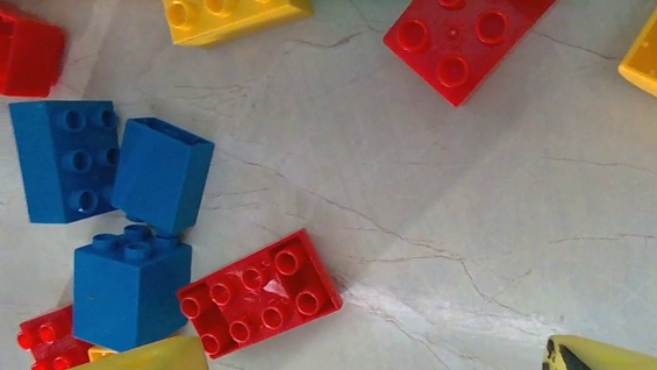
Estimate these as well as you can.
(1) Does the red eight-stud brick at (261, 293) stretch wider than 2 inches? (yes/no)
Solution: no
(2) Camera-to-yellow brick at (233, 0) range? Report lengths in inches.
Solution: 5.9
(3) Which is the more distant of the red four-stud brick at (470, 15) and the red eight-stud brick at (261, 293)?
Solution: red eight-stud brick
